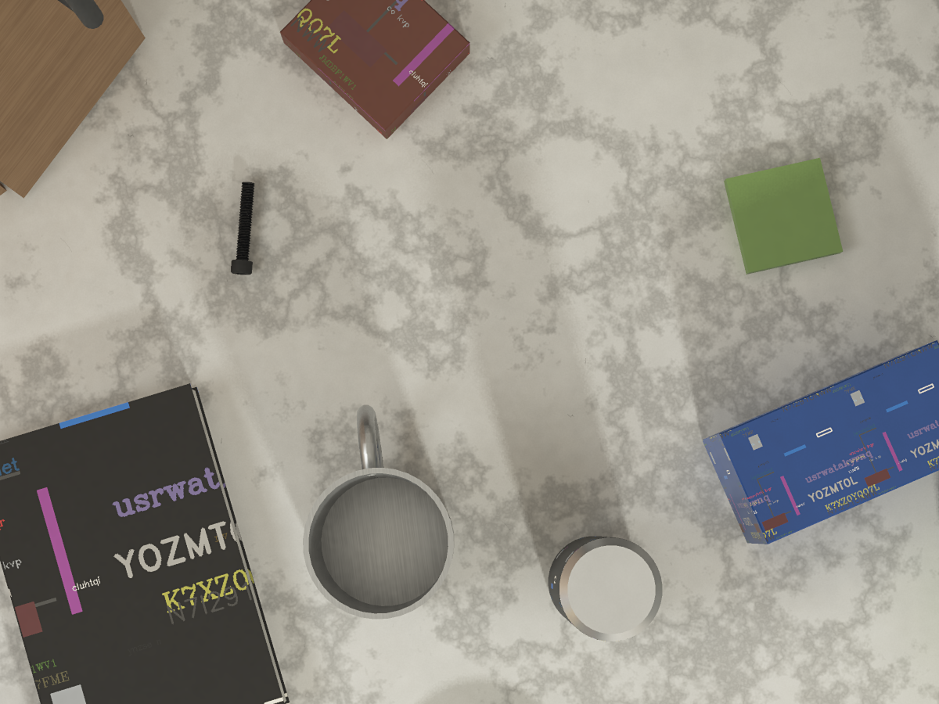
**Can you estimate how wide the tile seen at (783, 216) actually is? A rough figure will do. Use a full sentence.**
The tile seen at (783, 216) has a width of 58 millimeters.

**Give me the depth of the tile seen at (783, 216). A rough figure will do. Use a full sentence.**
The camera is separated from the tile seen at (783, 216) by 1135 millimeters.

